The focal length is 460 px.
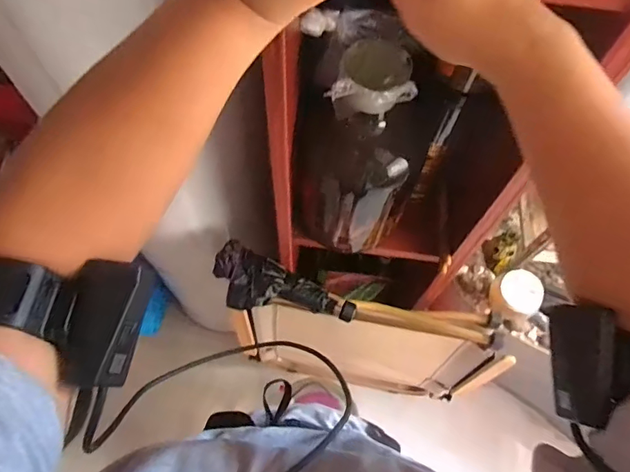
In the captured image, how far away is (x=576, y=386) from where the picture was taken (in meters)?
0.269

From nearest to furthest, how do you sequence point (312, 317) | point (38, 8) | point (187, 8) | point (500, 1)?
point (187, 8) < point (500, 1) < point (38, 8) < point (312, 317)

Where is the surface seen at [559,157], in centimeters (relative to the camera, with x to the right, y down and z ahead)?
(14.8, -4.8, 27.5)

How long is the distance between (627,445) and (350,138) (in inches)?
17.93

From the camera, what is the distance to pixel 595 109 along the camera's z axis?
0.845 feet

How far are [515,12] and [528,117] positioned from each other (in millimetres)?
60

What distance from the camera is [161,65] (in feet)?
0.810

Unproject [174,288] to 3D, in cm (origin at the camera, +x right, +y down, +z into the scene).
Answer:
(-44.6, 16.7, 145.1)

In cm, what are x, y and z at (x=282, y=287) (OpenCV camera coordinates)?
(-5.7, 9.1, 80.0)

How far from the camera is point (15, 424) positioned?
0.216 m

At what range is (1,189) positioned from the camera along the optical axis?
0.819ft

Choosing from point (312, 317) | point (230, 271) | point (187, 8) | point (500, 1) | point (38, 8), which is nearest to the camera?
point (187, 8)

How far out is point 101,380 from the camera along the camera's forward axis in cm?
24.8

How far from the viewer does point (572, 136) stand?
26.8 centimetres

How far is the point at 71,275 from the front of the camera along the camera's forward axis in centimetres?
26.2

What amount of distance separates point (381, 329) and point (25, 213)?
0.987m

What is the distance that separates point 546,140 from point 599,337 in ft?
0.405

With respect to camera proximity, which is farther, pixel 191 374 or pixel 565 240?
pixel 191 374

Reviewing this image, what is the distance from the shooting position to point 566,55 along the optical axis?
0.852 feet

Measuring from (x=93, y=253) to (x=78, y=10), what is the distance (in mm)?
353

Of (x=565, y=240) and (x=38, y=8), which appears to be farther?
(x=38, y=8)

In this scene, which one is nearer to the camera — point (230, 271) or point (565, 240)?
point (565, 240)

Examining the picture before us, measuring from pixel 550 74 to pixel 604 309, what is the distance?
0.144m
